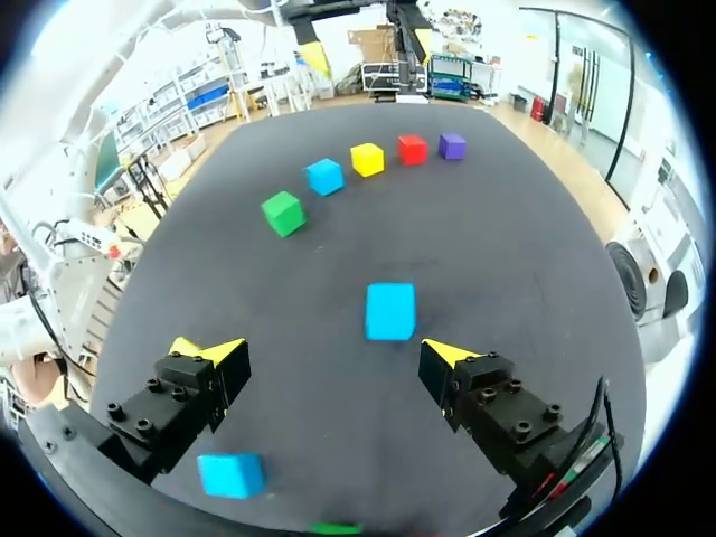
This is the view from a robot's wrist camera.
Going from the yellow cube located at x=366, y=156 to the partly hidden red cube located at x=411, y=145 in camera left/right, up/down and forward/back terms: 0.061 m to the right, 0.023 m up and 0.008 m forward.
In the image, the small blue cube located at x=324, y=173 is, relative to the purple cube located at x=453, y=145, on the left.
